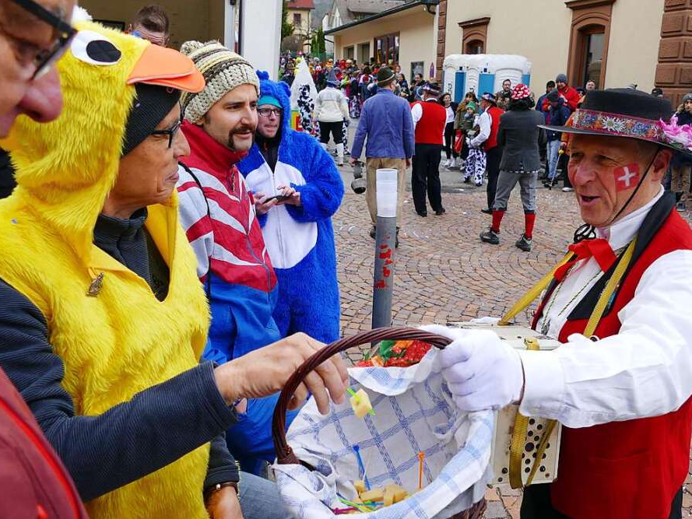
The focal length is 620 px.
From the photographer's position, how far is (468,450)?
129cm

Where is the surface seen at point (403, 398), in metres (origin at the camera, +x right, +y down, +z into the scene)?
(0.15, 0.36, 1.62)

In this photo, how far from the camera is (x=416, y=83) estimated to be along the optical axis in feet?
64.1

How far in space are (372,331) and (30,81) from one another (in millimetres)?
818

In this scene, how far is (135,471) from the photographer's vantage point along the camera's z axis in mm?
1192

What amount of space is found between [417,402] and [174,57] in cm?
106

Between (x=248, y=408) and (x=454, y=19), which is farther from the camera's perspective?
(x=454, y=19)

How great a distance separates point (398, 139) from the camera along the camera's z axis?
817 centimetres

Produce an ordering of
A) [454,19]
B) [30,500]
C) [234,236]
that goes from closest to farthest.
[30,500] → [234,236] → [454,19]

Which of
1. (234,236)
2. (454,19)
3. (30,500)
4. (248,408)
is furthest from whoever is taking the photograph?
(454,19)

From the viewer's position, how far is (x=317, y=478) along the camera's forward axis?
4.52 ft

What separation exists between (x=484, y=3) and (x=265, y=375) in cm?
1884

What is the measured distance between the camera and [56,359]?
3.93 feet

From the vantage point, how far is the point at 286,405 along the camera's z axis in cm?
127

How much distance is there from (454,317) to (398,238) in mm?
2569

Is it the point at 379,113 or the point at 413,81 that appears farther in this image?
the point at 413,81

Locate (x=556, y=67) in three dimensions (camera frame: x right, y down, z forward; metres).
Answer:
(5.12, -4.69, 15.18)

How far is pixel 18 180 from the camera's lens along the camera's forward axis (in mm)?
1300

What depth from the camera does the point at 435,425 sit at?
1.60 m

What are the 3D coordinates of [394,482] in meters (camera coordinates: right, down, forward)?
(0.12, 0.58, 1.61)

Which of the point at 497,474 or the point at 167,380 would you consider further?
the point at 497,474

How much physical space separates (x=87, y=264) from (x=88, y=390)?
0.87ft

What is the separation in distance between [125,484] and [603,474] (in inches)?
47.2
